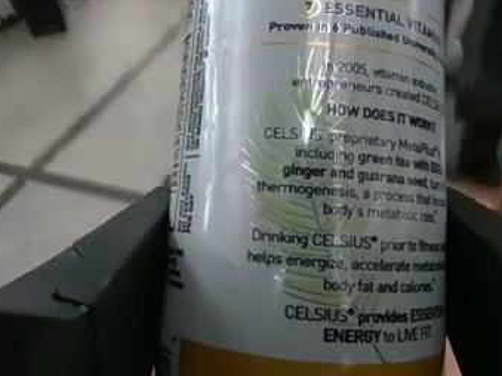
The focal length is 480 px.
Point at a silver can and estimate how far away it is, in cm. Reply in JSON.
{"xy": [317, 107], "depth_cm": 7.6}
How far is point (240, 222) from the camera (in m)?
0.075
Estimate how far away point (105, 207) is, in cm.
198.7
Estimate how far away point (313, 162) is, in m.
0.074
